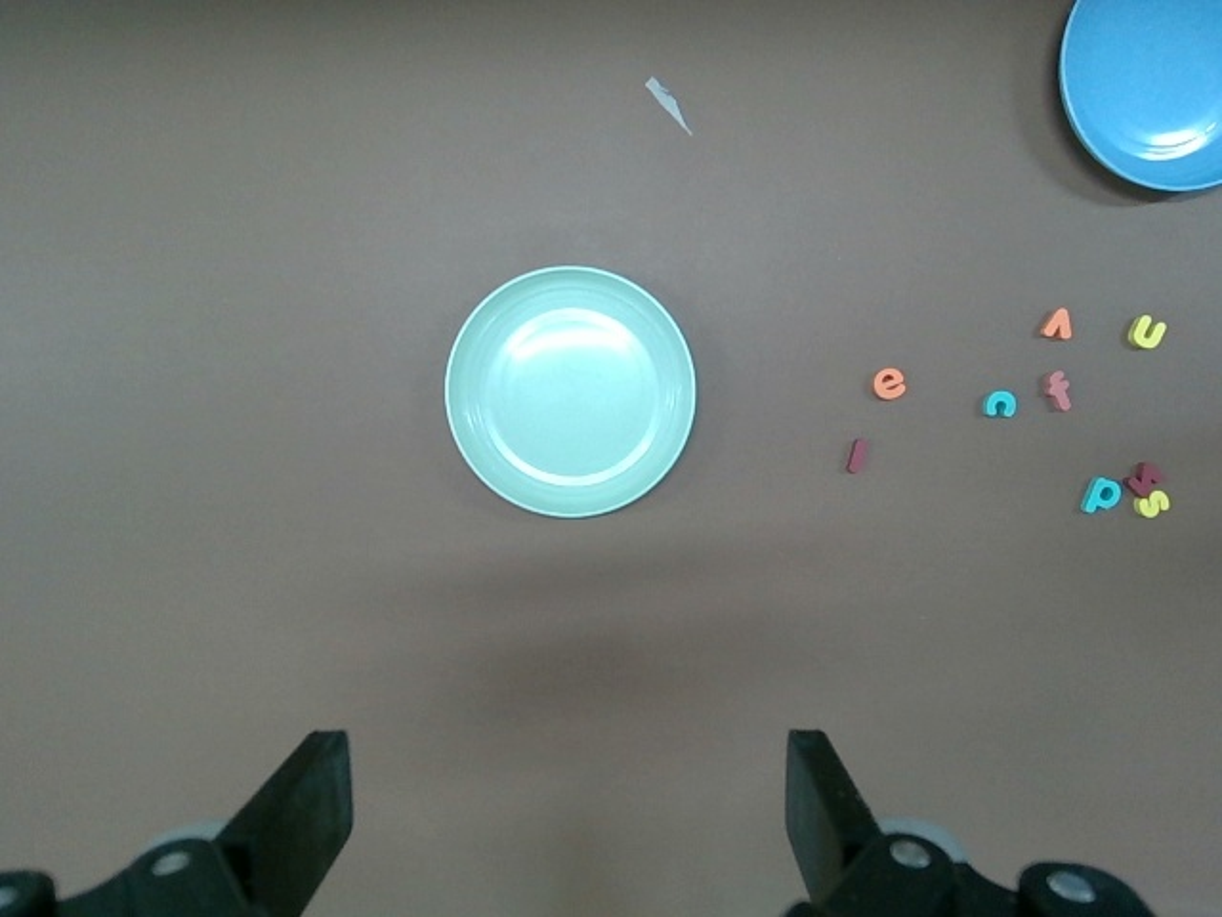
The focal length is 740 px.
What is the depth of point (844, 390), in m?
0.613
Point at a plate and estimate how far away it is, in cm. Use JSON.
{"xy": [569, 373], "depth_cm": 60.1}
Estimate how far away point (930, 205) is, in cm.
59.8
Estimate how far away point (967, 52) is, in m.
0.586
